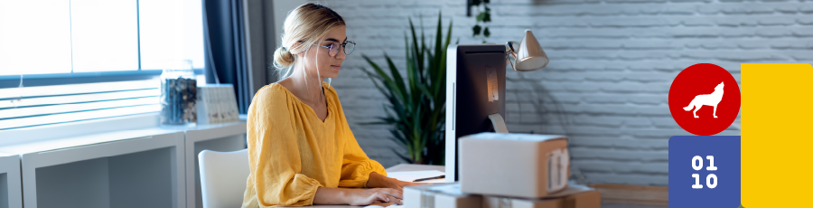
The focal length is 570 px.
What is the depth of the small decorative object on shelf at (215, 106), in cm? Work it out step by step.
Edge pixels: (196, 104), (237, 104)
True size ≈ 19.8 cm
Size in the image = 237 - 196 = 41 px
Depth = focal length × true size / size in the image = 570 × 19.8 / 41 = 275.3 cm
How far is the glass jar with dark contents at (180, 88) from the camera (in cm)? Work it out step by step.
Edge pixels: (178, 60), (178, 125)
True size ≈ 29.9 cm
Size in the image = 125 - 60 = 65 px
Depth = focal length × true size / size in the image = 570 × 29.9 / 65 = 262.2 cm
